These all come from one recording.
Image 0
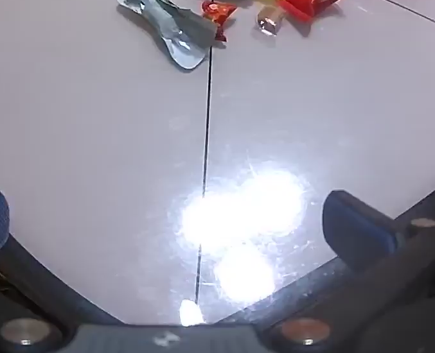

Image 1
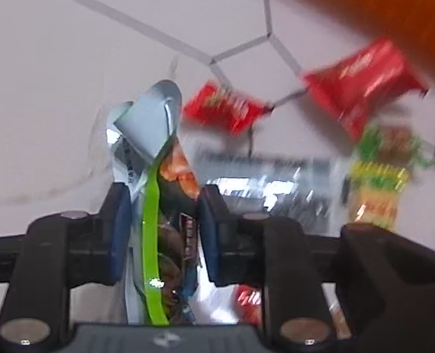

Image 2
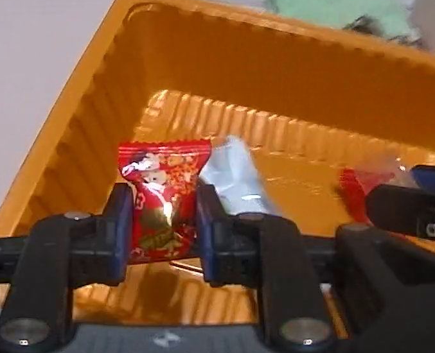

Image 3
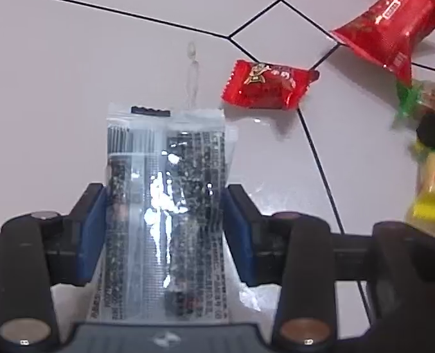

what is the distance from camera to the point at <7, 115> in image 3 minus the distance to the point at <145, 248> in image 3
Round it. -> 8 cm.
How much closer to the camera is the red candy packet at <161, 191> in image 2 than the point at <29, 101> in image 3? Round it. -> 7 cm.
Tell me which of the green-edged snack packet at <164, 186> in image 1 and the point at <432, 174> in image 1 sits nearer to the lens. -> The green-edged snack packet at <164, 186> in image 1.
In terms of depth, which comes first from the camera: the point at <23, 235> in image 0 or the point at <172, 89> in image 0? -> The point at <23, 235> in image 0.
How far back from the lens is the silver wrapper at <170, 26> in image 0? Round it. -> 42 cm.
